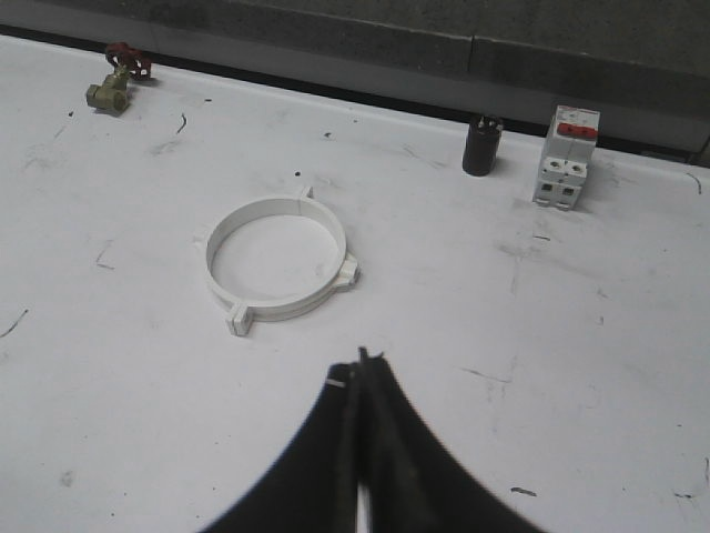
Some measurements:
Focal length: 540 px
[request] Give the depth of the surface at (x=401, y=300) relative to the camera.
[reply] 43.6cm
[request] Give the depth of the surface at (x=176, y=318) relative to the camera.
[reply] 42.9cm
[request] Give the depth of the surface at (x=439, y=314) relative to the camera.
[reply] 42.6cm
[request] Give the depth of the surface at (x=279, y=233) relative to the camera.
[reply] 48.2cm
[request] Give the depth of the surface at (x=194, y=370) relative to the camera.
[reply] 40.1cm
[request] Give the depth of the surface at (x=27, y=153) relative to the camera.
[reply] 55.4cm
